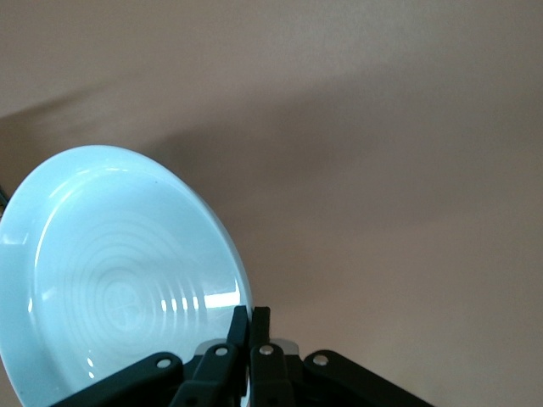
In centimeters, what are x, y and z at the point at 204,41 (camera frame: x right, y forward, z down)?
(-7.3, 34.3, -17.2)

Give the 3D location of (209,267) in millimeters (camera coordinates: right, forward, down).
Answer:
(-30, 156, 30)

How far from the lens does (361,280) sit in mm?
432

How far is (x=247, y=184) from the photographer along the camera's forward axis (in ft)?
1.299

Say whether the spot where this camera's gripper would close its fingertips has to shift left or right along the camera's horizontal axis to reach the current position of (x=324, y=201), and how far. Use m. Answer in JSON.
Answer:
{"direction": "right", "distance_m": 0.072}

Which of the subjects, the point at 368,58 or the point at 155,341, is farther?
the point at 368,58

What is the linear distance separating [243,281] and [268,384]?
0.061m

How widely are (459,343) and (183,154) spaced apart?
17.87 inches

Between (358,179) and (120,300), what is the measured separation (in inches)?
11.37

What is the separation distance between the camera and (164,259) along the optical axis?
163 millimetres

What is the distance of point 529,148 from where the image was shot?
14.07 inches

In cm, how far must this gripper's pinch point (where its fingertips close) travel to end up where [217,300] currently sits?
2.2

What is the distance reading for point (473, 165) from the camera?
36.8 centimetres

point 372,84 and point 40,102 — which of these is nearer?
point 372,84

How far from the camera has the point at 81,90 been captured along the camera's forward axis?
1.211ft

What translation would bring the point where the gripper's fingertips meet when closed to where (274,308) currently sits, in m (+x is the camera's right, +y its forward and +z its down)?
(0.012, 0.294, 0.085)

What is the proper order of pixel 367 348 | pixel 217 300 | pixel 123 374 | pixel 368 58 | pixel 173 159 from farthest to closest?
pixel 367 348
pixel 173 159
pixel 368 58
pixel 217 300
pixel 123 374

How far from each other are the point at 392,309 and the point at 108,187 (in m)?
0.403

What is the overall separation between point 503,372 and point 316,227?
1.172 feet

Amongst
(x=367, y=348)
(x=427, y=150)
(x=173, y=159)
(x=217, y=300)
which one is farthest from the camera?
(x=367, y=348)

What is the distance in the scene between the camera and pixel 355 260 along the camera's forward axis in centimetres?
42.2

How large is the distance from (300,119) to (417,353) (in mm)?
372

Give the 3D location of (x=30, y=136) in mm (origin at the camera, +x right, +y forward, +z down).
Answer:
(-293, 393, -82)

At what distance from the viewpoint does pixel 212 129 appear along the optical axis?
1.234ft

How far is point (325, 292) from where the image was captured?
1.454 feet

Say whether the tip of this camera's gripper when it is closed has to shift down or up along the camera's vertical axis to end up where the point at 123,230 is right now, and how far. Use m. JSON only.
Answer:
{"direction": "up", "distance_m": 0.047}

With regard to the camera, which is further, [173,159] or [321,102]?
[173,159]
